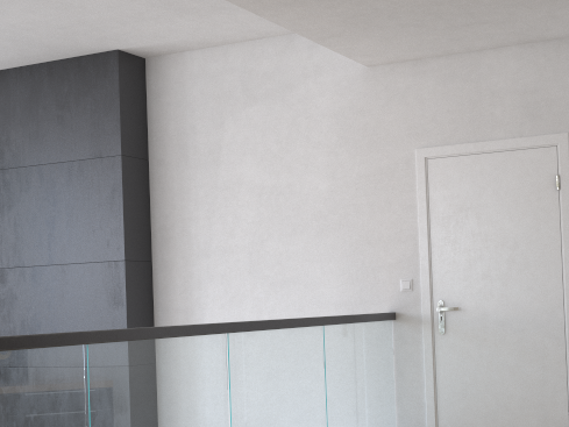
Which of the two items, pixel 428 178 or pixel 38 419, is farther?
pixel 428 178

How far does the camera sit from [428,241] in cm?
649

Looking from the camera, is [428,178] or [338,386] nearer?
[338,386]

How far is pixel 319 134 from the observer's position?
6910 millimetres

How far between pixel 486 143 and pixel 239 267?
193cm

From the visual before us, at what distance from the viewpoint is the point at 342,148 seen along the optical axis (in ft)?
22.4

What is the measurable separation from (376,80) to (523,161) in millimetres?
1125

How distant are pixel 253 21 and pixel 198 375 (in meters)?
2.92

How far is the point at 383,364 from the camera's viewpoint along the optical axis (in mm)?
6389

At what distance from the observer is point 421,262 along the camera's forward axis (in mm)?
6494

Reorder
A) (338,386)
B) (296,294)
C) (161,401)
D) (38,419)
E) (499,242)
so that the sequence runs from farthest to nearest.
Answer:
(296,294), (499,242), (338,386), (161,401), (38,419)

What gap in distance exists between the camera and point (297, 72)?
7.02 m

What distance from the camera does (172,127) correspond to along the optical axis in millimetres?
7476

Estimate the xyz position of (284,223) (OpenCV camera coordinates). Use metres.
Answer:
(0.00, 0.07, 7.00)

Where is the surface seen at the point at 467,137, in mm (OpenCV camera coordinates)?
(1137, -469, 6414)

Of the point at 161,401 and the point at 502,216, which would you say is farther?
the point at 502,216

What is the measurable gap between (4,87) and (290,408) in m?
3.83

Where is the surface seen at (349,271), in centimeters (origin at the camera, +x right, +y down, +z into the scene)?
(43, 38, 674)

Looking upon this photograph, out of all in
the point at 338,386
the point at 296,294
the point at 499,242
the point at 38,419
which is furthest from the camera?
the point at 296,294

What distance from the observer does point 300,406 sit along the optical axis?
5.39m

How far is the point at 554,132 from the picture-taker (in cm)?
616

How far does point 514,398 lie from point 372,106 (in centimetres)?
208

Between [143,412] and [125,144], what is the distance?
343 cm
